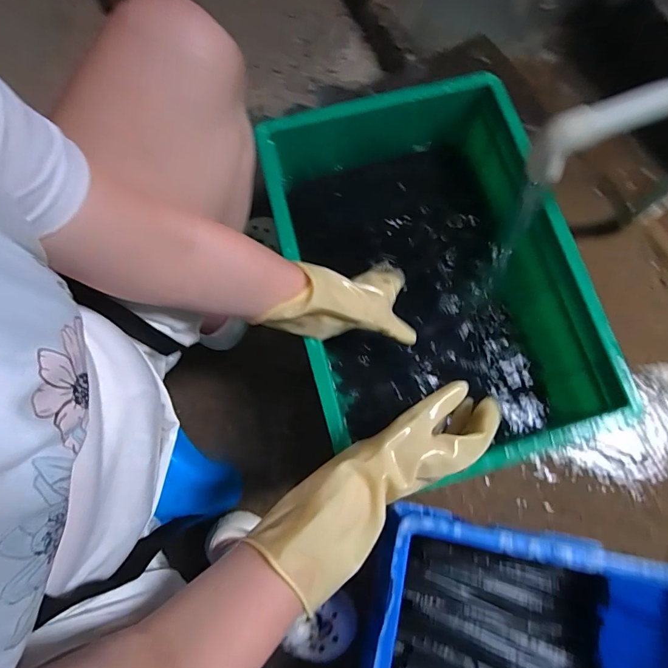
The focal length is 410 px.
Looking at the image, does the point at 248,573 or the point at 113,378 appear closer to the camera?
the point at 248,573

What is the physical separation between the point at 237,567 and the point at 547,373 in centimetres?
50.6

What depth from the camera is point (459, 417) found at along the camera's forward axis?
0.467 meters

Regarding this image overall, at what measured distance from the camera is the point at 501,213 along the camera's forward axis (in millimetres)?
631

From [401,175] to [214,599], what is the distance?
621 millimetres

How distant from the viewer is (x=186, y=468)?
54.0 cm

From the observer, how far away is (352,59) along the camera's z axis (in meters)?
0.999

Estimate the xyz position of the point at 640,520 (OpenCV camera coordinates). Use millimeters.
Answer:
(486, 296, 629)

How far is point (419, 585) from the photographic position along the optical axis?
55.2 cm

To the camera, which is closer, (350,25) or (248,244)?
(248,244)

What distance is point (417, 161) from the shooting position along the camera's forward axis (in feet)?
2.244

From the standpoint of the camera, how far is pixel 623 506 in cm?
63.5

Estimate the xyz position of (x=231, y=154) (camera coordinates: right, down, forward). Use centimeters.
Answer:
(-9.1, -15.9, 37.8)

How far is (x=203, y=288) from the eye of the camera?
37.9cm

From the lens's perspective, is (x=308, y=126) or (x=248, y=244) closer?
(x=248, y=244)

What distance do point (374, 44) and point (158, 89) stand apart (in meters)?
0.864

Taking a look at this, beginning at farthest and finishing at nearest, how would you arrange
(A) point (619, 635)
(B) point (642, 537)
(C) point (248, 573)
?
(B) point (642, 537) → (A) point (619, 635) → (C) point (248, 573)

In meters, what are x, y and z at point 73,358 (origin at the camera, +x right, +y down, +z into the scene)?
(-0.157, 0.015, 0.255)

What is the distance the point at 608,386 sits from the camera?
51.7 cm

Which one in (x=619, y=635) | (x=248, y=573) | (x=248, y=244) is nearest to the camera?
(x=248, y=573)

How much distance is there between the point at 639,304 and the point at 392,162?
1.685ft

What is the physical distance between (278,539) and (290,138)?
518 mm

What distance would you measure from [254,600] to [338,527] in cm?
8.0
